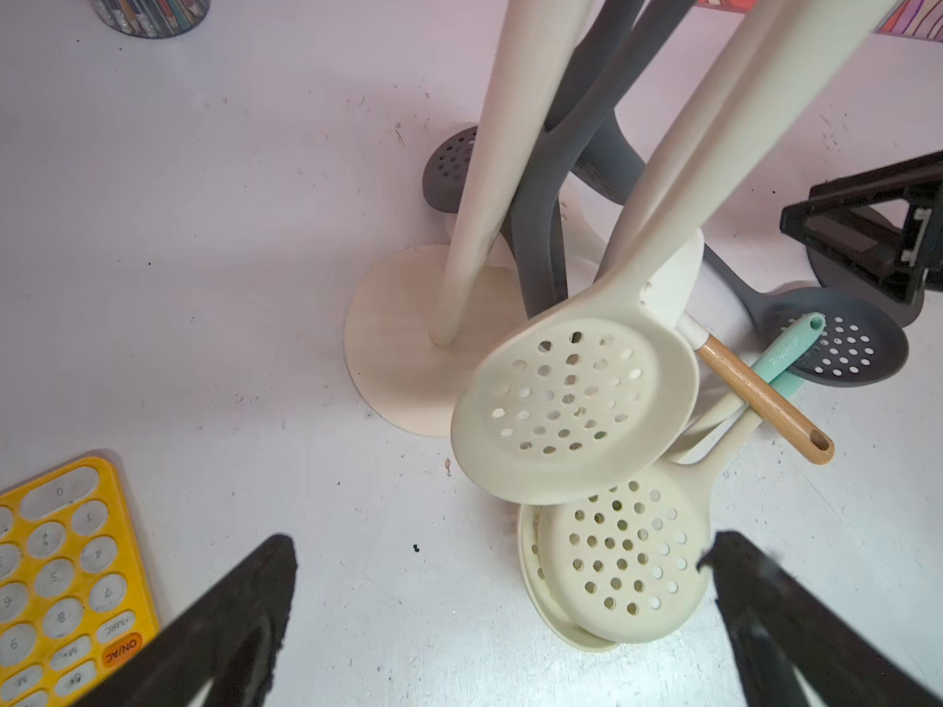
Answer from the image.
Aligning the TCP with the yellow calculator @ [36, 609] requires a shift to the left.
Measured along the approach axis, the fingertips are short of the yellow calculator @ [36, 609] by 68 mm.
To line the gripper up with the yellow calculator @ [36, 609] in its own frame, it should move 234 mm to the left and 132 mm down.
